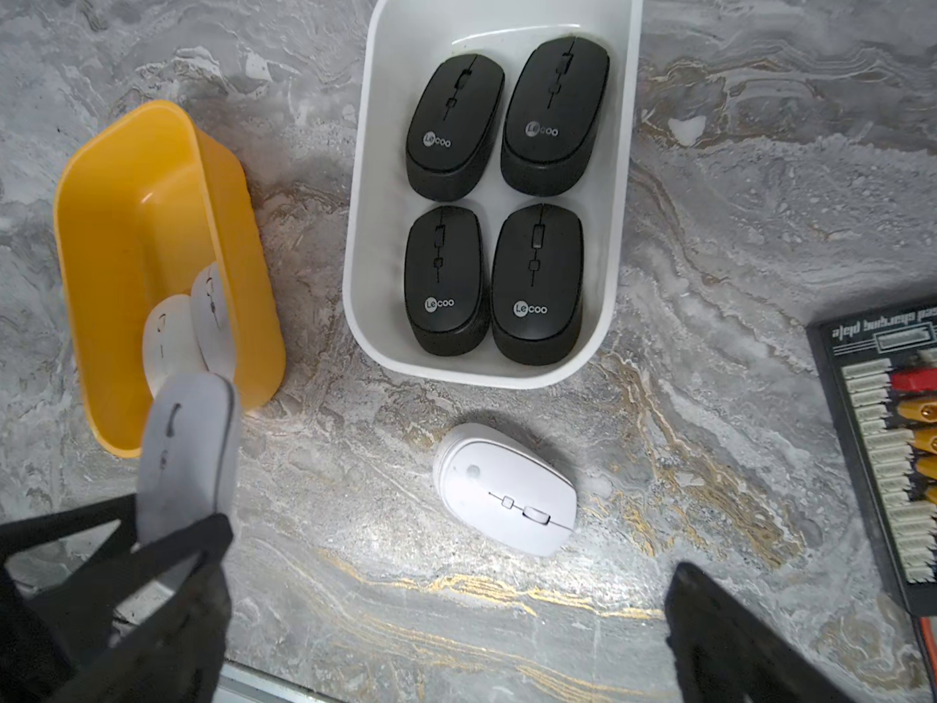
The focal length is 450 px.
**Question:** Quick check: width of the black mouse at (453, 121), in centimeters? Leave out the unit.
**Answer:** 5.9

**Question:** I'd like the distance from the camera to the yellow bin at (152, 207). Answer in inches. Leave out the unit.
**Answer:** 16.7

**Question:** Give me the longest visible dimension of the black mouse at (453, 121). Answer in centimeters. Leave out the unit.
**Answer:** 9.9

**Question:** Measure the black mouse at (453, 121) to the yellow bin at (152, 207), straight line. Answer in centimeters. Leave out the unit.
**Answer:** 31.4

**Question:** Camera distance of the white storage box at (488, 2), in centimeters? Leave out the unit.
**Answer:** 30.3

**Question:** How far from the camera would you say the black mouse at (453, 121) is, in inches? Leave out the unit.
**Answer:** 11.8

